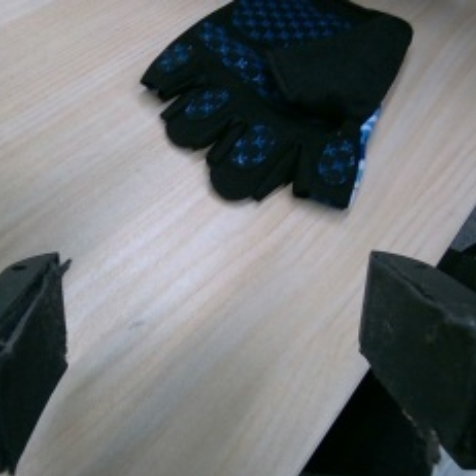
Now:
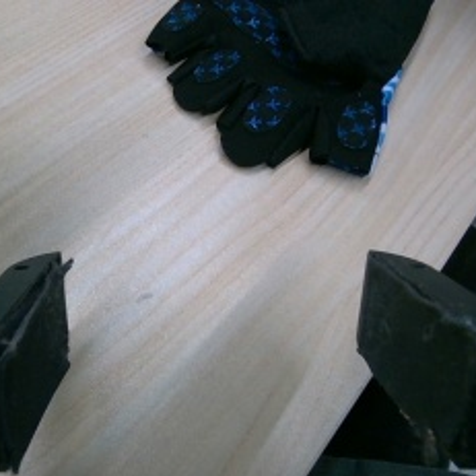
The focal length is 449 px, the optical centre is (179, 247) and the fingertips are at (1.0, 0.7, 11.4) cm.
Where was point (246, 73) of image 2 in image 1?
[234, 112]
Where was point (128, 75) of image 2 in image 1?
[124, 111]
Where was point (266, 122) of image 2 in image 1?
[252, 159]
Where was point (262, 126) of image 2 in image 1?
[248, 163]
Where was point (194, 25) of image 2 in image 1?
[186, 66]
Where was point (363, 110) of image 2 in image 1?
[343, 148]
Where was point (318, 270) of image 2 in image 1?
[299, 299]
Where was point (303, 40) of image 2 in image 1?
[287, 81]
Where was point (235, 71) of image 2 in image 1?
[224, 109]
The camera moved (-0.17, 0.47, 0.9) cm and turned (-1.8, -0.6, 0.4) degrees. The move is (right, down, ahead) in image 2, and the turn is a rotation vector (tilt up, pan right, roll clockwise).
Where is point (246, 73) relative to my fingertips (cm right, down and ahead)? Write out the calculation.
Same point in image 1: (234, 112)
Lens distortion: small
With the camera's turn undone = (234, 112) rotated by (1.8, 0.6, -0.4) degrees = (238, 96)
Shift in y = 96 − 73 = 23 px
Pixels from centre = 96 − 247 = -151 px
Depth = (focal length × move down − pixels from centre × move ahead) / shift = (449 × 0.47 − (-151) × 0.9) / 23 = (211.03 − (-135.9)) / 23 = 346.93 / 23 = 15.1 cm
Right of the camera = (x − centre x) × depth / focal length = (246 − 179) × 15.1 / 449 = 2.3 cm
Down from the camera = (y − centre y) × depth / focal length = (73 − 247) × 15.1 / 449 = -5.9 cm
From the fingertips = (right, down, depth) − fingertips = (2.3, -5.9, 15.1) − (1.0, 0.7, 11.4) = (1.3, -6.6, 3.7) cm
Would closing now pinch that exact spot? no
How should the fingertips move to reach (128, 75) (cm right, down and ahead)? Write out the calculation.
Same point in image 1: (124, 111)
Lens distortion: small
With the camera's turn undone = (124, 111) rotated by (1.8, 0.6, -0.4) degrees = (127, 96)
Shift in y = 96 − 75 = 21 px
Pixels from centre = 96 − 247 = -151 px
Depth = (focal length × move down − pixels from centre × move ahead) / shift = (449 × 0.47 − (-151) × 0.9) / 21 = (211.03 − (-135.9)) / 21 = 346.93 / 21 = 16.5 cm
Right of the camera = (x − centre x) × depth / focal length = (128 − 179) × 16.5 / 449 = -1.9 cm
Down from the camera = (y − centre y) × depth / focal length = (75 − 247) × 16.5 / 449 = -6.3 cm
From the fingertips = (right, down, depth) − fingertips = (-1.9, -6.3, 16.5) − (1.0, 0.7, 11.4) = (-2.9, -7.0, 5.1) cm
Would closing now pinch that exact spot? no
